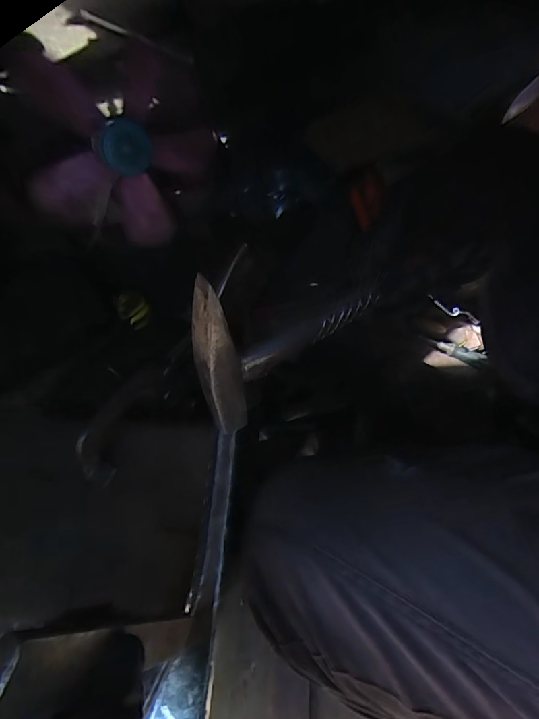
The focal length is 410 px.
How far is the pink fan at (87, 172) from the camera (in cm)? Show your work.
Opposite edges: (28, 46), (168, 242)
Physical size ≈ 36.1 cm
Apparent size = sqrt((168 - 28)^2 + (242 - 46)^2) = 241 px
Depth = focal length * physical size / apparent size = 410 * 36.1 / 241 = 61.4 cm
